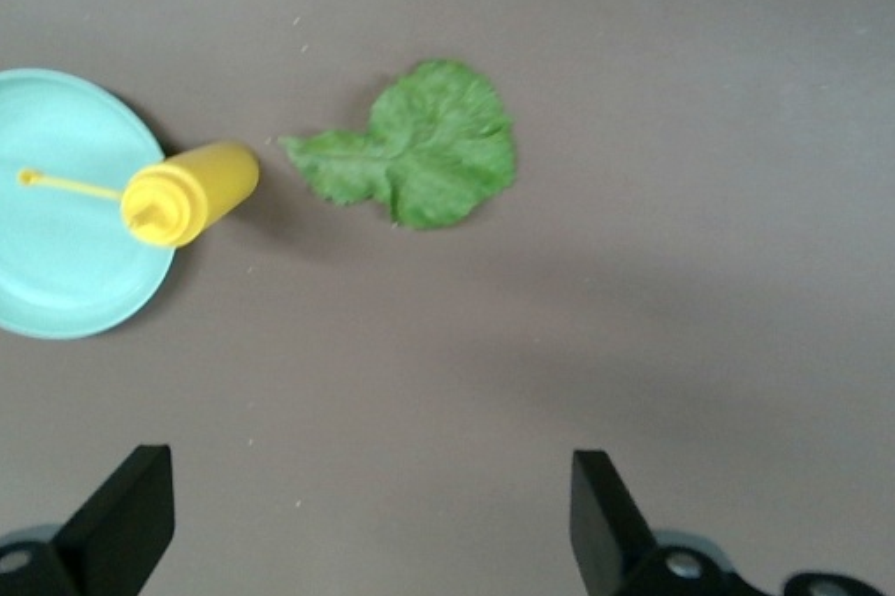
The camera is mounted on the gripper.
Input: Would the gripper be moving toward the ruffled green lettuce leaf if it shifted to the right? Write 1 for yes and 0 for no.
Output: 1
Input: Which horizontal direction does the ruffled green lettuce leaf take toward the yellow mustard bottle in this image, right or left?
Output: left
